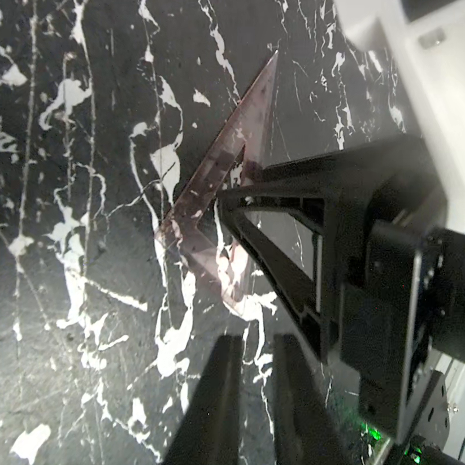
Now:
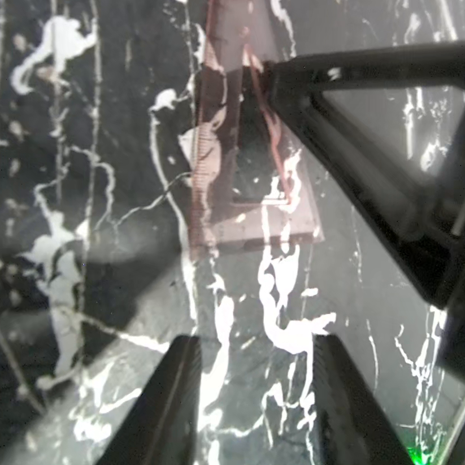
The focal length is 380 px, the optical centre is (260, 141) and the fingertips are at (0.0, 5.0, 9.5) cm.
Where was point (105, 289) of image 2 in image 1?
[101, 260]
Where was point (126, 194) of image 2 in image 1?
[114, 195]
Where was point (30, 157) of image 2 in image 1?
[51, 170]
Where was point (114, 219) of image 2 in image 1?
[106, 212]
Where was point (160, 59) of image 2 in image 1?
[135, 102]
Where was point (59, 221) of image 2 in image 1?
[69, 213]
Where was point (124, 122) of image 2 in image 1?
[111, 145]
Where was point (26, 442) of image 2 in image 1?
[49, 363]
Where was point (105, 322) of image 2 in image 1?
[101, 284]
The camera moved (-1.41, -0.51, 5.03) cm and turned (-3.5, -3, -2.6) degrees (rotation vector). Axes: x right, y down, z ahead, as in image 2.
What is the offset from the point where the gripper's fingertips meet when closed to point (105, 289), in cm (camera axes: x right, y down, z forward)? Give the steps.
Same point in image 1: (101, 260)
Lens distortion: small
With the camera's turn undone = (101, 260) rotated by (3.5, 3, 2.6) degrees = (122, 226)
Disparity in y = 226 − 289 = -63 px
Pixels from centre = 226 − 141 = 85 px
Depth = (focal length × move down − pixels from centre × move ahead) / disparity = (380 × (-0.51) − 85 × 5.03) / (-63) = (-193.8 − 427.55) / (-63) = -621.35 / (-63) = 9.9 cm
Right of the camera ≈ -4.0 cm
Down from the camera ≈ 3.6 cm
From the fingertips = (right, down, depth) − fingertips = (-4.0, 3.6, 9.9) − (0.0, 5.0, 9.5) = (-4.0, -1.4, 0.4) cm
If I closed now, would that point be between the fingertips? maybe
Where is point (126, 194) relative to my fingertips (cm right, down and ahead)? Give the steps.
Same point in image 1: (114, 195)
Lens distortion: small
With the camera's turn undone = (114, 195) rotated by (3.5, 3, 2.6) degrees = (136, 165)
Disparity in y = 165 − 194 = -29 px
Pixels from centre = 165 − 141 = 24 px
Depth = (focal length × move down − pixels from centre × move ahead) / disparity = (380 × (-0.51) − 24 × 5.03) / (-29) = (-193.8 − 120.72) / (-29) = -314.52 / (-29) = 10.8 cm
Right of the camera = (x − centre x) × depth / focal length = (126 − 260) × 10.8 / 380 = -3.8 cm
Down from the camera = (y − centre y) × depth / focal length = (194 − 141) × 10.8 / 380 = 1.5 cm
From the fingertips = (right, down, depth) − fingertips = (-3.8, 1.5, 10.8) − (0.0, 5.0, 9.5) = (-3.8, -3.5, 1.3) cm
If I closed now, would that point be between the fingertips? no
